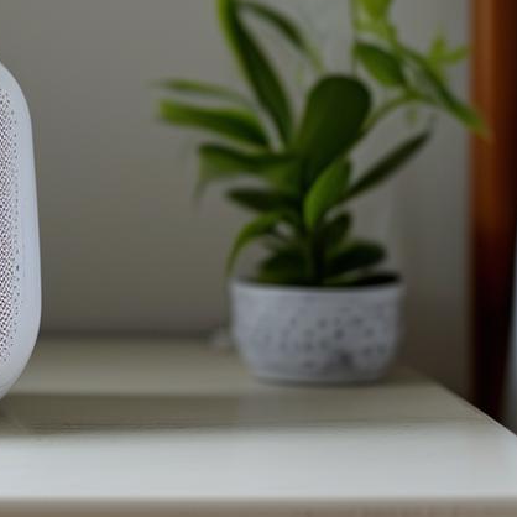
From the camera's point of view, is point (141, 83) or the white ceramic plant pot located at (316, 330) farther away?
point (141, 83)

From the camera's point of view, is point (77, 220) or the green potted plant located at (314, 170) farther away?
point (77, 220)

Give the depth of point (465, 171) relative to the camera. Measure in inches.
~46.3 in

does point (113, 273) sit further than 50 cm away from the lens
yes

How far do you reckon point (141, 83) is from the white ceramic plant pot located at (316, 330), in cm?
~22.8 cm

